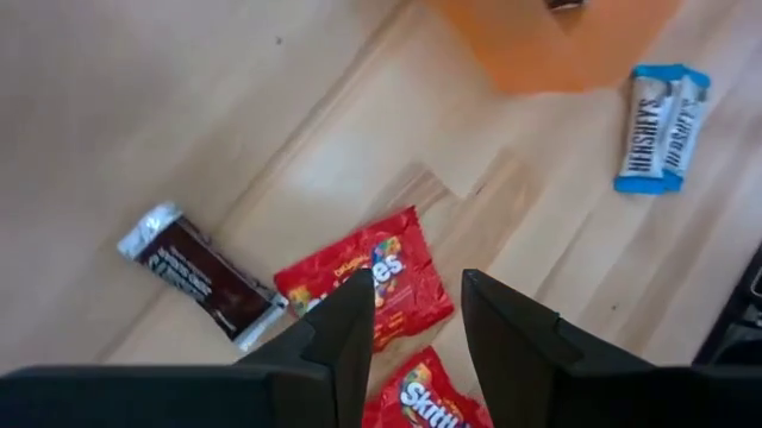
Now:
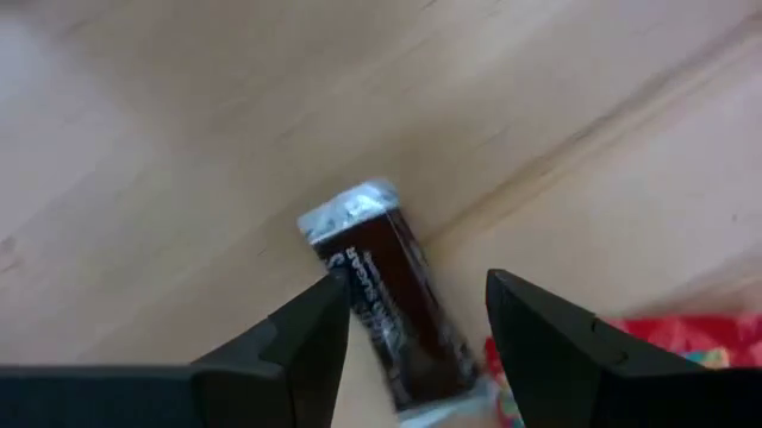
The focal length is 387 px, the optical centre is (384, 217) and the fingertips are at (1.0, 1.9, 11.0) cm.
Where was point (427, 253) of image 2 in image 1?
[215, 237]
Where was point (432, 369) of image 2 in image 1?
[241, 301]
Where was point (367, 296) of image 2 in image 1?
[182, 274]
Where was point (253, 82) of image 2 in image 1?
[55, 161]
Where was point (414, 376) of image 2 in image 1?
[232, 309]
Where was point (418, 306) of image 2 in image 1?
[219, 268]
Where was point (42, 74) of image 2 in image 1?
out of view
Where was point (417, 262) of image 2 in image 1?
[208, 243]
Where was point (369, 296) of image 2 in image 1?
[184, 273]
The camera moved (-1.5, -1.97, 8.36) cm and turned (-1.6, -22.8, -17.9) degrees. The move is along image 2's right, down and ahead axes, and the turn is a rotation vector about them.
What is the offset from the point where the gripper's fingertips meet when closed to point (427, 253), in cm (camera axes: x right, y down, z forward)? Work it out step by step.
In image 1: (215, 237)
Lens distortion: small
Corrected for the turn = (215, 237) rotated by (1.6, 22.8, 17.9) degrees = (380, 199)
Shift in y = 199 - 253 = -54 px
Pixels from centre = 199 - 217 = -18 px
Depth = (focal length · move down - pixels from centre · move ahead) / shift = (387 · (-1.97) - (-18) · 8.36) / (-54) = (-762.39 - (-150.48)) / (-54) = -611.91 / (-54) = 11.3 cm
Right of the camera = (x - centre x) · depth / focal length = (427 - 384) · 11.3 / 387 = 1.3 cm
Down from the camera = (y - centre y) · depth / focal length = (253 - 217) · 11.3 / 387 = 1.1 cm
From the fingertips = (right, down, depth) - fingertips = (1.3, 1.1, 11.3) - (1.0, 1.9, 11.0) = (0.3, -0.8, 0.3) cm
Between the fingers? maybe
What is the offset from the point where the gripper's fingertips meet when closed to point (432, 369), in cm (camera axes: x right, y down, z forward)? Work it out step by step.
In image 1: (241, 301)
Lens distortion: small
Corrected for the turn = (241, 301) rotated by (1.6, 22.8, 17.9) degrees = (383, 263)
Shift in y = 263 - 369 = -106 px
Pixels from centre = 263 - 217 = 46 px
Depth = (focal length · move down - pixels from centre · move ahead) / shift = (387 · (-1.97) - 46 · 8.36) / (-106) = (-762.39 - 384.56) / (-106) = -1146.95 / (-106) = 10.8 cm
Right of the camera = (x - centre x) · depth / focal length = (432 - 384) · 10.8 / 387 = 1.3 cm
Down from the camera = (y - centre y) · depth / focal length = (369 - 217) · 10.8 / 387 = 4.2 cm
From the fingertips = (right, down, depth) - fingertips = (1.3, 4.2, 10.8) - (1.0, 1.9, 11.0) = (0.3, 2.3, -0.2) cm
Between the fingers? no
